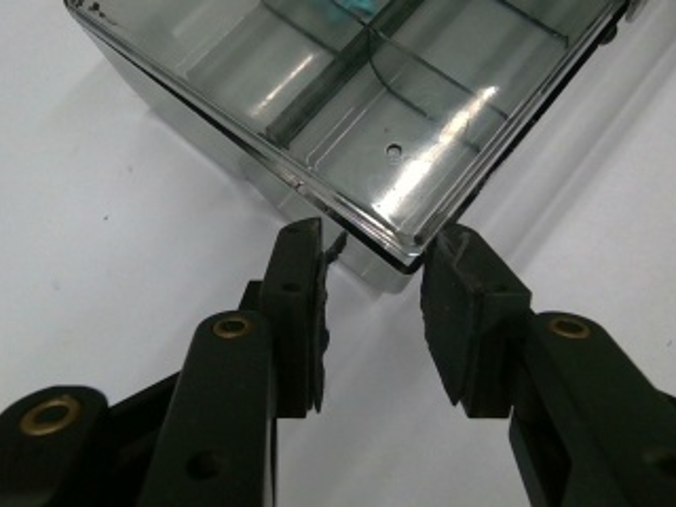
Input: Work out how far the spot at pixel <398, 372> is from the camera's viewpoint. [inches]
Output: Depth: 5.7 inches.
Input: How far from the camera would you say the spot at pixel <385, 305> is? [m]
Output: Around 0.150 meters.
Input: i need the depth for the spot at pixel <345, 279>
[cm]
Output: The depth is 15.3 centimeters.
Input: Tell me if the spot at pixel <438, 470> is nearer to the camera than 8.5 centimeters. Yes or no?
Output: No.
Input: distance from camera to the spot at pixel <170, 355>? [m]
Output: Estimated at 0.149 meters.
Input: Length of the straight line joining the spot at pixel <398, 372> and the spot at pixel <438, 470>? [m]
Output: They're about 0.031 meters apart.
